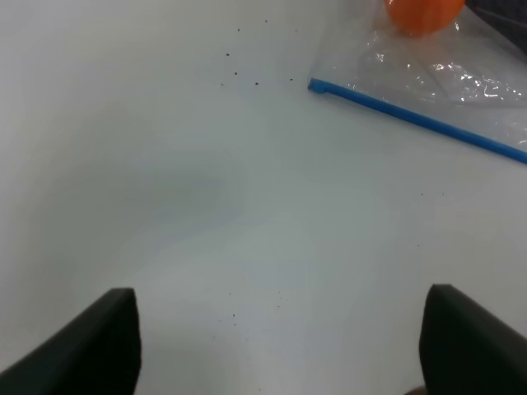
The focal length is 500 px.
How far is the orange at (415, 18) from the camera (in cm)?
36.7
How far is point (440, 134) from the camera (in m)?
0.382
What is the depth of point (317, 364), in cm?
32.3
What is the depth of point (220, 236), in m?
0.335
